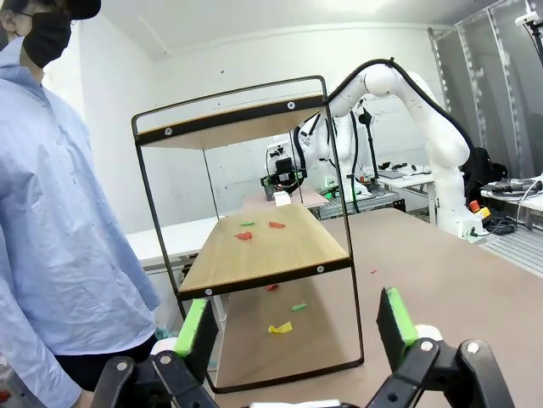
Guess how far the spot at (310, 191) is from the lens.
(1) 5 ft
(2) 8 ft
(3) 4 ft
2

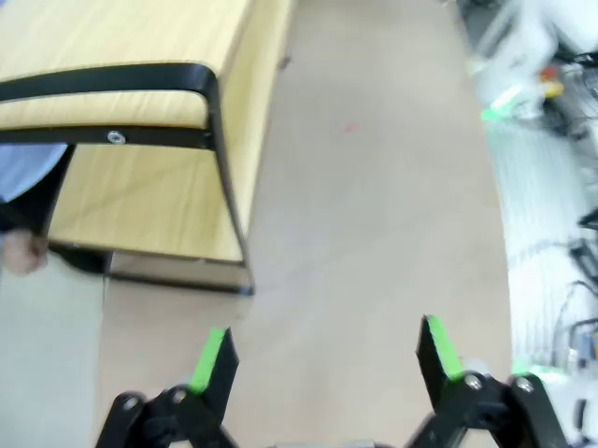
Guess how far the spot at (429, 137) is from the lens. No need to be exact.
2 ft

